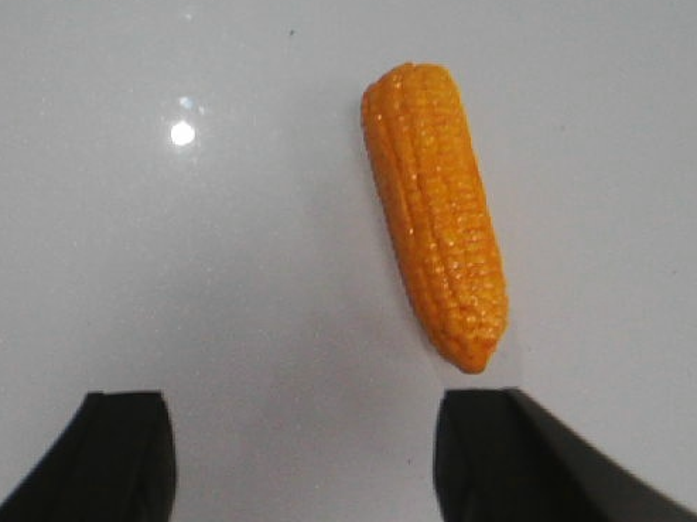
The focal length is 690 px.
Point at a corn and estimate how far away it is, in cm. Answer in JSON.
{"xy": [412, 113], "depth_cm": 29.1}
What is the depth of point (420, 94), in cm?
29.4
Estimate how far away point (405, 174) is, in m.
0.28
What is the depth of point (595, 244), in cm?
31.2
